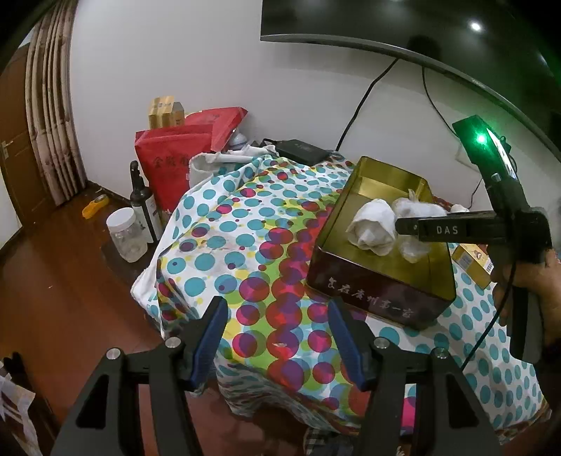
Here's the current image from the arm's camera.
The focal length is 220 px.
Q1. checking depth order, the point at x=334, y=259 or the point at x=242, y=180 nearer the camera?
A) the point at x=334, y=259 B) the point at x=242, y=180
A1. A) the point at x=334, y=259

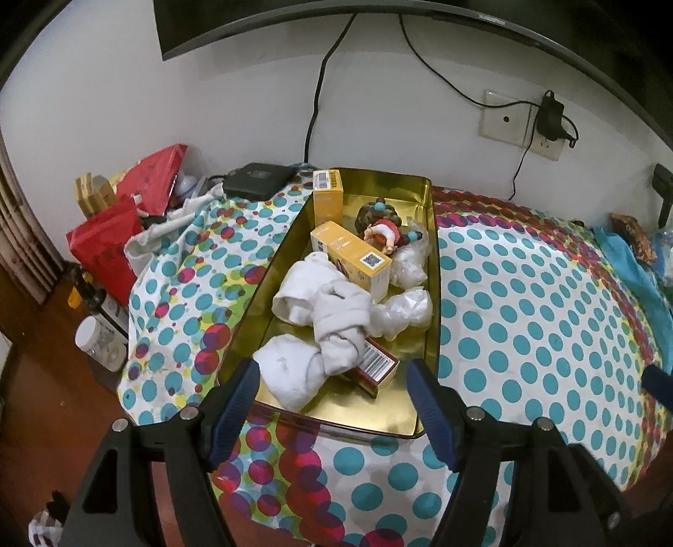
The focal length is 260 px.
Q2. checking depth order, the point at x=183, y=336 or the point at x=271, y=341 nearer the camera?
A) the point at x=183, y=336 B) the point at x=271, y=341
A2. B) the point at x=271, y=341

